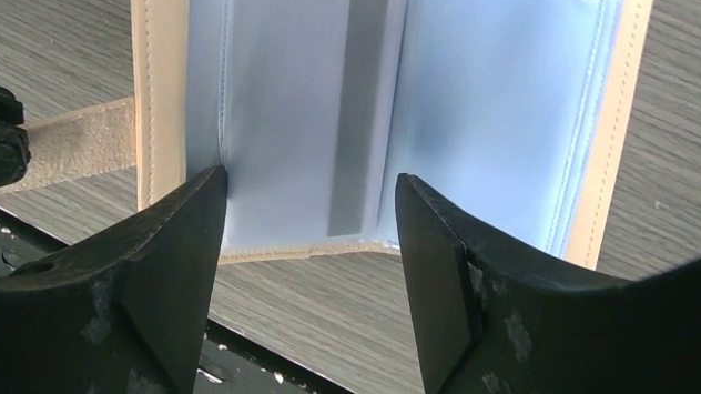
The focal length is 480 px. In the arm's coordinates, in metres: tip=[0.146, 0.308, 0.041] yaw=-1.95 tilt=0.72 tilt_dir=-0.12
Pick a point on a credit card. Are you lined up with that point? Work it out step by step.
Credit card: pixel (288, 101)
Going straight down, the gripper lands at: (311, 179)
Offset right in the image ~ -0.005 m
Offset up in the image ~ 0.026 m
Image right, in the arm's axes = (cos(yaw), sin(yaw)) = (cos(-1.95), sin(-1.95)) = (-0.370, -0.929)
Image up, in the arm's axes = (-sin(yaw), cos(yaw)) = (0.929, -0.370)
Move = offset right * image right + offset up * image up = -0.005 * (-0.370, -0.929) + 0.026 * (0.929, -0.370) = (0.026, -0.005) m
Target = tip + move = (0.146, 0.308) + (0.026, -0.005) = (0.172, 0.303) m
Distance to move = sqrt(0.026**2 + (-0.005)**2) = 0.026 m
Lined up (within 0.02 m)? 0.026 >= 0.02, so no
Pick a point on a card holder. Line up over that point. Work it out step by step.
Card holder: pixel (623, 73)
Going straight down, the gripper lands at: (311, 179)
Offset right in the image ~ 0.095 m
Offset up in the image ~ 0.034 m
Image right, in the arm's axes = (cos(yaw), sin(yaw)) = (cos(-1.95), sin(-1.95)) = (-0.370, -0.929)
Image up, in the arm's axes = (-sin(yaw), cos(yaw)) = (0.929, -0.370)
Move = offset right * image right + offset up * image up = 0.095 * (-0.370, -0.929) + 0.034 * (0.929, -0.370) = (-0.004, -0.101) m
Target = tip + move = (0.146, 0.308) + (-0.004, -0.101) = (0.142, 0.207) m
Distance to move = sqrt((-0.004)**2 + (-0.101)**2) = 0.101 m
Lined up already (within 0.02 m)? 0.101 >= 0.02, so no
